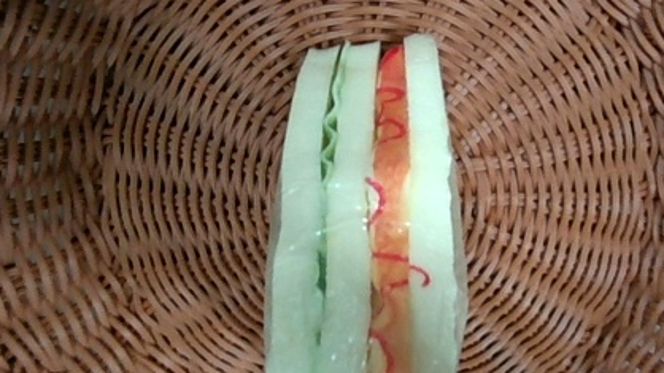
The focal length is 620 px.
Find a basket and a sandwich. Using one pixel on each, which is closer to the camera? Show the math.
Basket: at (636, 86), depth ≈ 23.0 cm
Sandwich: at (366, 292), depth ≈ 15.8 cm
Depths: 15.8 < 23.0
Closer: sandwich
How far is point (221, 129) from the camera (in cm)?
23.3
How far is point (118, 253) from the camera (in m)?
0.243
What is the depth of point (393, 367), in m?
0.150
